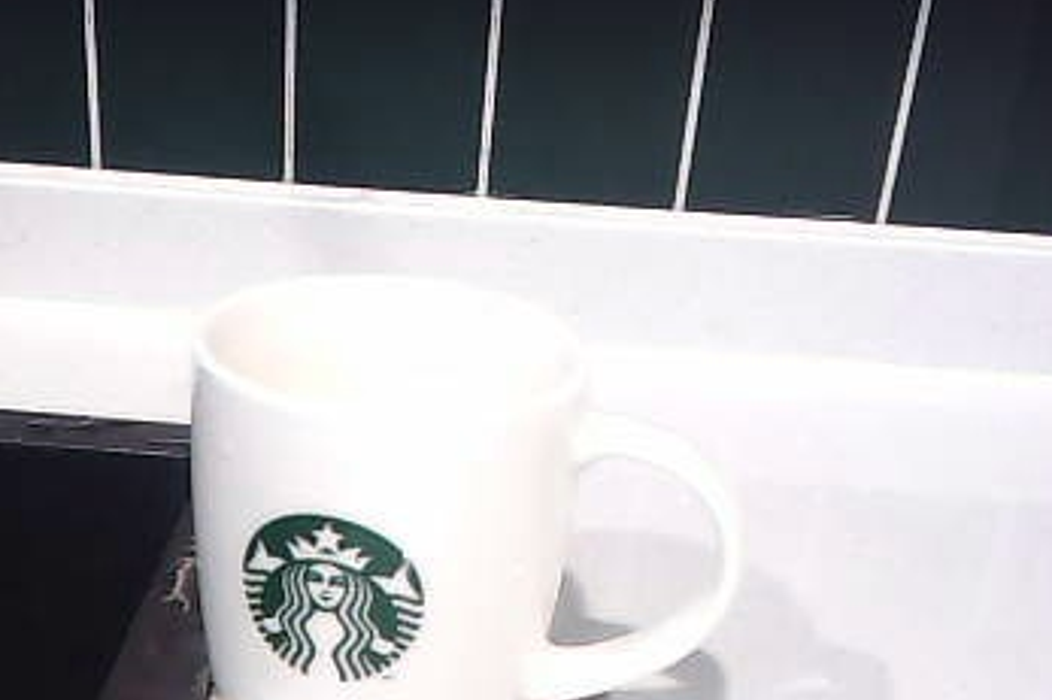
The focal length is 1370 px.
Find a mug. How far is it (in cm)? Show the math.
Position in the image: (377, 528)
Edges: (195, 530), (741, 530)
Size in pixels = 741 - 195 = 546 px
True size: about 11.6 cm
Distance = focal length * true size / size in pixels = 1370 * 11.6 / 546 = 29.1 cm
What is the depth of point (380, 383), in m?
0.33
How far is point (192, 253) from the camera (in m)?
0.55
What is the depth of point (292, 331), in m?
0.32
